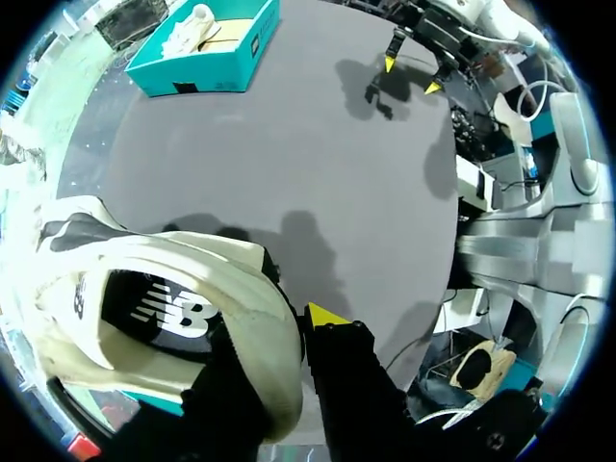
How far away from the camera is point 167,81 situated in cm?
30.3

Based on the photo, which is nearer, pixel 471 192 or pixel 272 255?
pixel 272 255

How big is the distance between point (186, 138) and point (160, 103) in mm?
166

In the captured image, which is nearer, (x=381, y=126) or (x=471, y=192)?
(x=381, y=126)

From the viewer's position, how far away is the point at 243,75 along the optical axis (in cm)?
33.4

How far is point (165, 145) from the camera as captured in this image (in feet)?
1.198

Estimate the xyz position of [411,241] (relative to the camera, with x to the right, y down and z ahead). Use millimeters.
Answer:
(260, 25, 433)

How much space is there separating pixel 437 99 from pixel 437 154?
226 millimetres

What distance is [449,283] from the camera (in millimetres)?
708

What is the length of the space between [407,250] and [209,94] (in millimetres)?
605

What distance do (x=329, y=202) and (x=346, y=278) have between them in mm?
162

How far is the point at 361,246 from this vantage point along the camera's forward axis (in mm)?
418

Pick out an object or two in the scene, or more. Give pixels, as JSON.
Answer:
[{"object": "white sneaker", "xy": [172, 289]}]

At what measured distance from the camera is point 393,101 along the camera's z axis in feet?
1.410

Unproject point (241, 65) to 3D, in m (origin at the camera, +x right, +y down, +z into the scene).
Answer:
(-0.121, -0.331, 0.298)

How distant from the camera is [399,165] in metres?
0.430

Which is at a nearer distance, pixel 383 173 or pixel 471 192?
pixel 383 173

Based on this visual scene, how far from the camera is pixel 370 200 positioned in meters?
0.420
